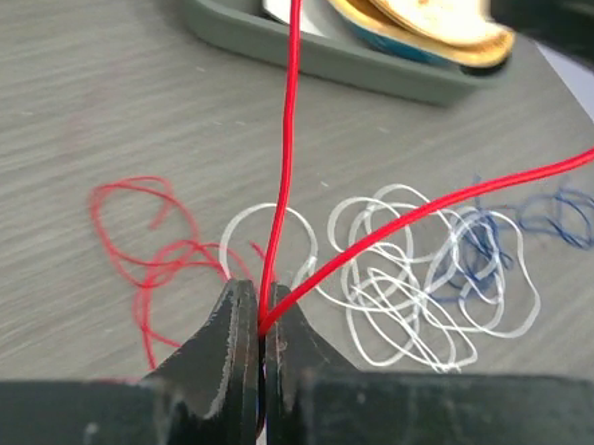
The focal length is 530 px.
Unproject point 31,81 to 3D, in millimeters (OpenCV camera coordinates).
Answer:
(-213, -114, 412)

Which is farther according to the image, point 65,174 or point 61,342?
point 65,174

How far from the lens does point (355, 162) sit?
49.0 cm

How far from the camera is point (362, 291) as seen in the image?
43.7 cm

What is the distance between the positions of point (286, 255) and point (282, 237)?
0.050 feet

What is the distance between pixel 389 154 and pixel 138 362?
0.296 meters

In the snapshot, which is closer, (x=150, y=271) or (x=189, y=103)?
(x=150, y=271)

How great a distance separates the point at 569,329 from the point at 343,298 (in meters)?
0.228

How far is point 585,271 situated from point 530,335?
0.358 feet

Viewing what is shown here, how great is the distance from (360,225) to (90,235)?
8.77 inches

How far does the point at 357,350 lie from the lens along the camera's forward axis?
0.414 m

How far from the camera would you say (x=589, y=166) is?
0.600 m

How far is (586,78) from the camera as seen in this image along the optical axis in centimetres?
64.5

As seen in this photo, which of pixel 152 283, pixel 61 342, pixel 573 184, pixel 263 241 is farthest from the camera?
pixel 573 184

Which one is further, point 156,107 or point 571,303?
point 571,303

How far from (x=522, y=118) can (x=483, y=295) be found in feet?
0.757

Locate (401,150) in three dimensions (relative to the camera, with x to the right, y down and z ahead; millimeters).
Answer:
(100, -69, 515)

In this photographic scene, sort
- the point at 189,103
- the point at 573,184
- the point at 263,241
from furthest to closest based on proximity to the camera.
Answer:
the point at 573,184
the point at 189,103
the point at 263,241

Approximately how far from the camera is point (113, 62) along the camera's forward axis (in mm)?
446

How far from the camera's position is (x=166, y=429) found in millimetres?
37

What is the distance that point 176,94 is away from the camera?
1.490 ft

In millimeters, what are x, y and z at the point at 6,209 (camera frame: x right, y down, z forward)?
(-208, -9, 365)

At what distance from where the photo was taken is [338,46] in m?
0.456
